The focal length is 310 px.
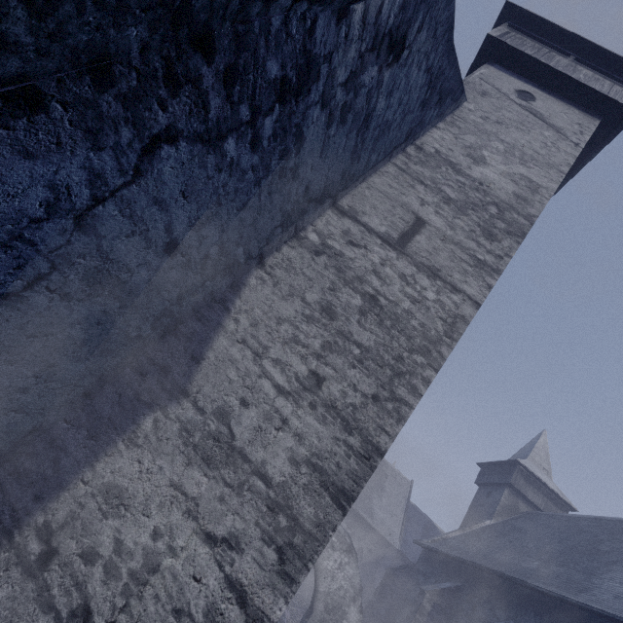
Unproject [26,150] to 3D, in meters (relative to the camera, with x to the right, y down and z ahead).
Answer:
(-1.32, -0.75, 1.45)

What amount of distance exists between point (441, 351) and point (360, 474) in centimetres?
171

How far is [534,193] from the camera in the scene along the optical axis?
5539 mm

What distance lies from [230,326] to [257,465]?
1.47 meters

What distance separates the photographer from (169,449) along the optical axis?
9.37 ft

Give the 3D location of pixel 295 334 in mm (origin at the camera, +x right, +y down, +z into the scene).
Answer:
(-185, 263, 3582)

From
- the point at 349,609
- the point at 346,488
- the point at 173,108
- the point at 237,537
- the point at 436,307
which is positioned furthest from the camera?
the point at 349,609

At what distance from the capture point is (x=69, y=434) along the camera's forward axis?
9.20 feet

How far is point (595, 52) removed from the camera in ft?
25.5

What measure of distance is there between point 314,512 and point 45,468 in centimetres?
235

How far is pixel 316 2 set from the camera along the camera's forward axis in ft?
6.89

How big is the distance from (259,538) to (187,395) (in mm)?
1422

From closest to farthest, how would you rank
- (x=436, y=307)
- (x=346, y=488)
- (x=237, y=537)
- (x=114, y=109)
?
(x=114, y=109) < (x=237, y=537) < (x=346, y=488) < (x=436, y=307)

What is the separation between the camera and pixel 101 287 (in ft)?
7.50

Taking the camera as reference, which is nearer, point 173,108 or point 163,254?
point 173,108

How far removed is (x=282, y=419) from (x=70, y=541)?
1892 millimetres

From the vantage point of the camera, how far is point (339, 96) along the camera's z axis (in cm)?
308

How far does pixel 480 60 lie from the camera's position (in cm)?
816

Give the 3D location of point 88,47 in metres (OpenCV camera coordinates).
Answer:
(-0.95, -1.12, 1.32)

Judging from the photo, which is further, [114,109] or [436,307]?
[436,307]

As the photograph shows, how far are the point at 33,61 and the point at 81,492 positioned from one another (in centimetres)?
298

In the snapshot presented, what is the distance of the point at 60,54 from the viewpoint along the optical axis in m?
1.28

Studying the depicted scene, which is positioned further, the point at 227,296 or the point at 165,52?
the point at 227,296
